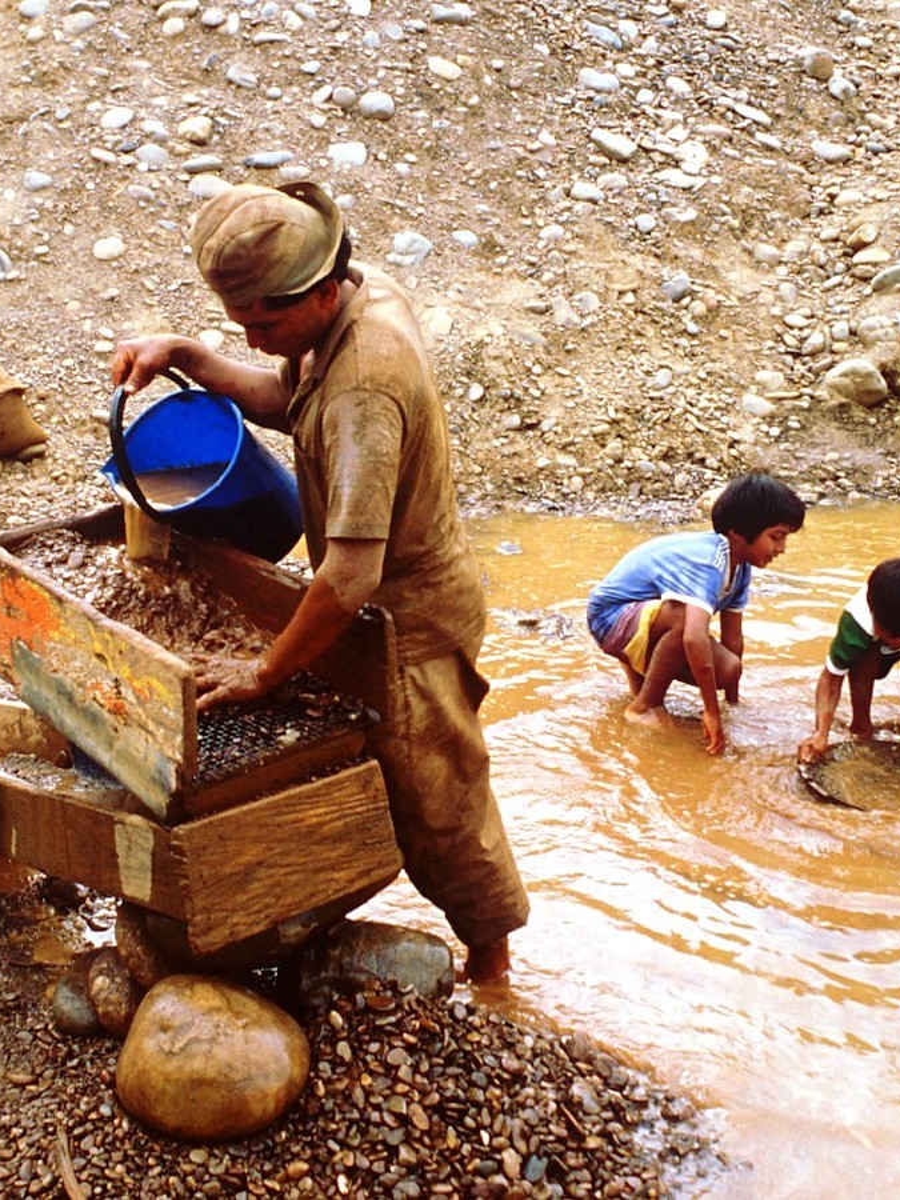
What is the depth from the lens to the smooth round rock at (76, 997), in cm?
303.1
